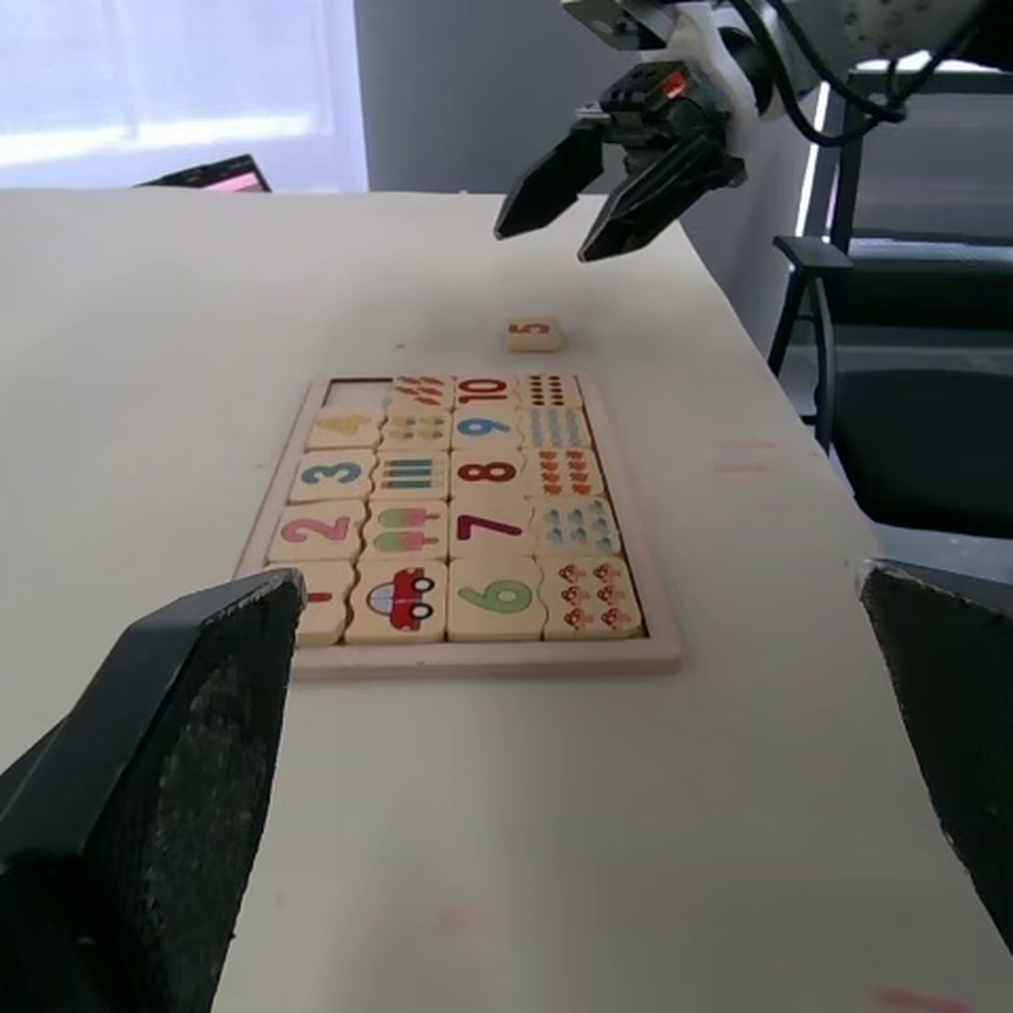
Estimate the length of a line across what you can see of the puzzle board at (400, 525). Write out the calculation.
Physical size ≈ 12.9 cm
Edge pixels: (253, 527), (639, 523)
Size in the image = √((639 − 253)² + (527 − 523)²) = 386 px
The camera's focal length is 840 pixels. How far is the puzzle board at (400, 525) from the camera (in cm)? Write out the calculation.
Distance = focal length × physical size ÷ size in the image = 840 × 12.9 ÷ 386 = 28.1 cm
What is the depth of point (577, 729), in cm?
20.8
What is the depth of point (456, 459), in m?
0.315
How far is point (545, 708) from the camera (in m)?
0.214
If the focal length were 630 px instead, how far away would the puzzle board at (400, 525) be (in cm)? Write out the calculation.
Distance = focal length × physical size ÷ size in the image = 630 × 12.9 ÷ 386 = 21.1 cm
